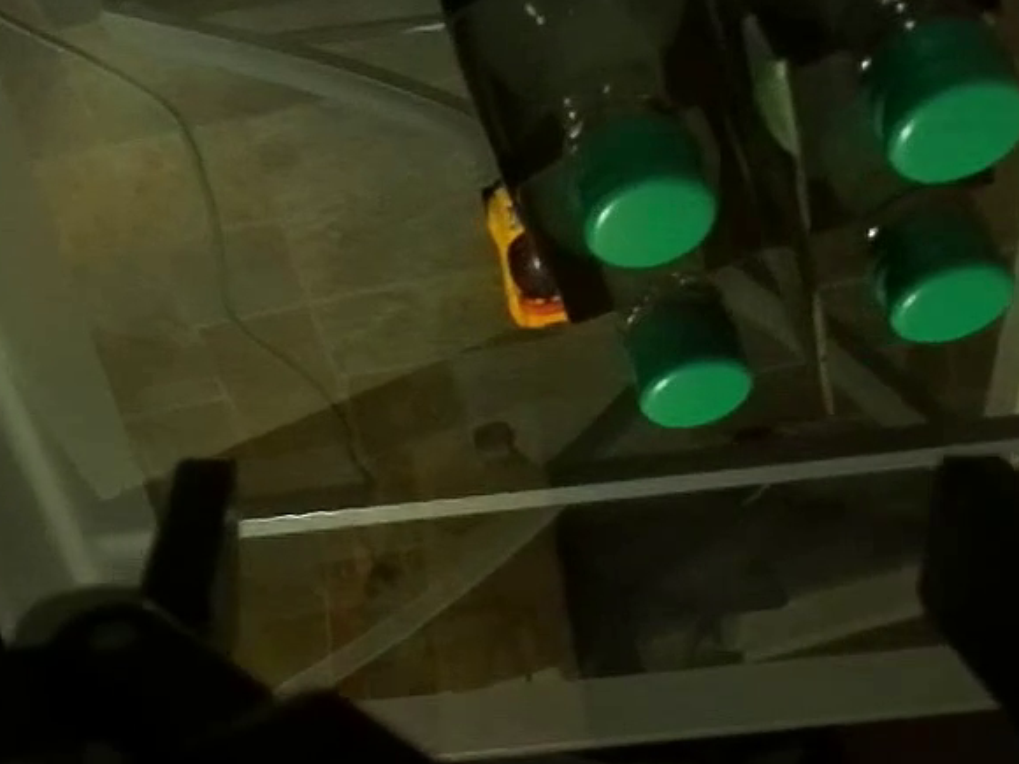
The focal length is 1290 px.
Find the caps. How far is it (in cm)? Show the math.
Pixel: (946, 125)
Edges: (901, 17), (979, 174)
Apparent span = √((979 - 901)² + (174 - 17)²) = 175 px
True span ≈ 3.2 cm
Depth = focal length · true span / apparent span = 1290 · 3.2 / 175 = 23.6 cm
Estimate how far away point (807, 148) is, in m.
0.262
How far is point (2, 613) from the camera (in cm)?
67.8
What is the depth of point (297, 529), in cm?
66.4
